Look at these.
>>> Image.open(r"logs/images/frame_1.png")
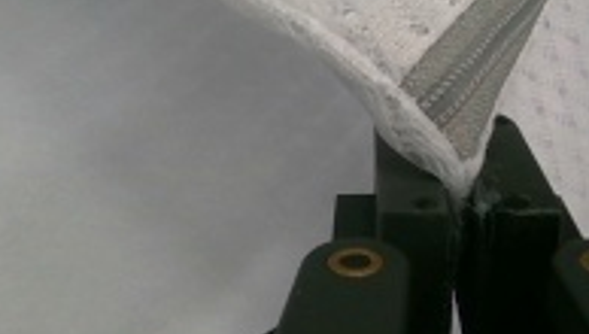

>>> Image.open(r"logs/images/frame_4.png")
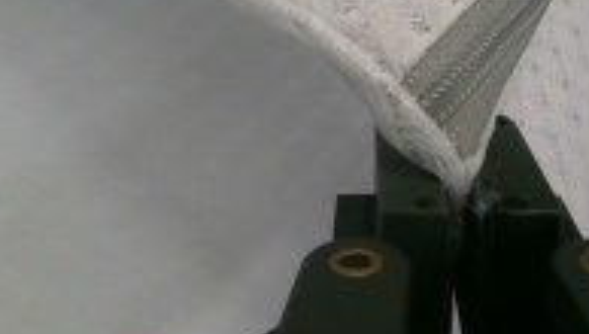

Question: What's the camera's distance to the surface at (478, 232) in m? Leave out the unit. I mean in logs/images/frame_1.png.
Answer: 0.079

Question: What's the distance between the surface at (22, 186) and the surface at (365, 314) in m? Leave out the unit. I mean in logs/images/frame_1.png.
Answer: 0.077

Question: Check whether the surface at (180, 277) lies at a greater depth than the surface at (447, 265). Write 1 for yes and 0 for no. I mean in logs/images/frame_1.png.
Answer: 1

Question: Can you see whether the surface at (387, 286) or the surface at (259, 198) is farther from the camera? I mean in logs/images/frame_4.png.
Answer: surface at (259, 198)

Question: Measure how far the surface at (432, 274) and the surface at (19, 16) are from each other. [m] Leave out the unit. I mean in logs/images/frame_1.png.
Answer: 0.092

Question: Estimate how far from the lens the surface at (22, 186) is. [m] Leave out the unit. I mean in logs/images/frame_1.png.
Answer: 0.120

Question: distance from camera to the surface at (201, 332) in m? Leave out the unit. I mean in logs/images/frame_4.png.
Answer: 0.120

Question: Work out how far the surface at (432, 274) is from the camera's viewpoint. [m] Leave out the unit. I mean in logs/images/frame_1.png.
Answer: 0.079

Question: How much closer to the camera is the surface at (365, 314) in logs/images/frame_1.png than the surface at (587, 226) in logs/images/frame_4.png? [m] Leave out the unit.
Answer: 0.082

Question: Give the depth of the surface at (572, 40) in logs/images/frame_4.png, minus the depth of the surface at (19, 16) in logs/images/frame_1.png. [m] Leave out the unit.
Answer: 0.032

